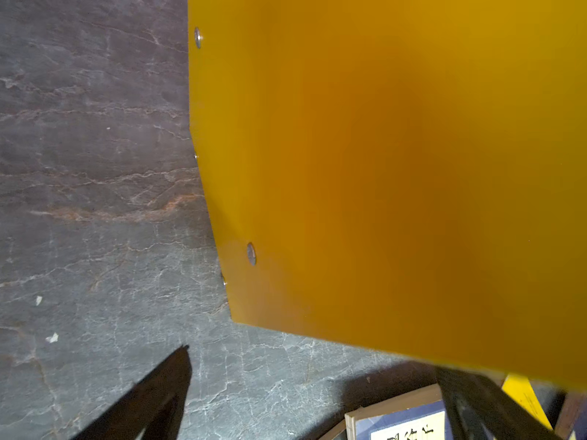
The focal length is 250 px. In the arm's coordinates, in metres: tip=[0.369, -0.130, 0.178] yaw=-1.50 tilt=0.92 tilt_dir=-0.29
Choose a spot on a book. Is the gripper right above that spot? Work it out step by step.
Book: pixel (410, 416)
Where the gripper would land: (235, 339)
Error right in the image ≈ 0.171 m
Error up in the image ≈ -0.069 m
Image right, in the arm's axes = (cos(yaw), sin(yaw)) = (cos(-1.50), sin(-1.50)) = (0.071, -0.997)
Image up, in the arm's axes = (-sin(yaw), cos(yaw)) = (0.997, 0.071)
Move = error right × image right + error up × image up = 0.171 × (0.071, -0.997) + (-0.069) × (0.997, 0.071) = (-0.057, -0.175) m
Target = tip + move = (0.369, -0.130) + (-0.057, -0.175) = (0.312, -0.305) m
Length of the move = √((-0.057)² + (-0.175)²) = 0.184 m
Lined up (within 0.02 m)? 0.184 ≥ 0.02, so no
